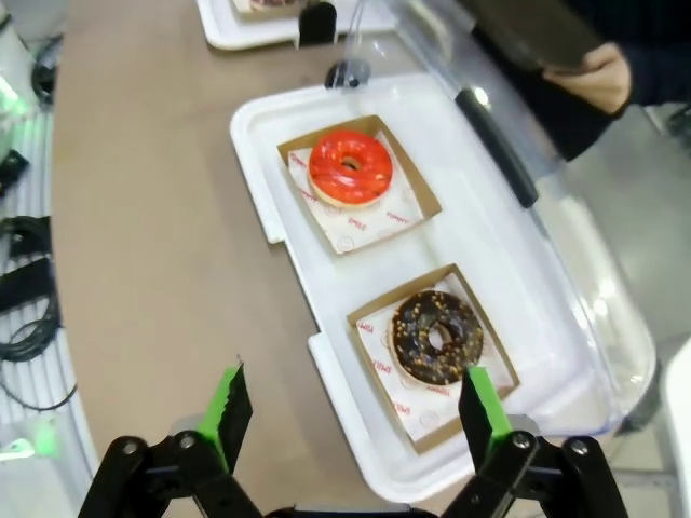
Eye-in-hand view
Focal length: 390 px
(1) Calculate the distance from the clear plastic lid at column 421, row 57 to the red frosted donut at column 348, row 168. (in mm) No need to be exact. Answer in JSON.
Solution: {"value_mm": 147}
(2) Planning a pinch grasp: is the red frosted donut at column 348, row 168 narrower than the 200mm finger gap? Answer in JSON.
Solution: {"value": true}
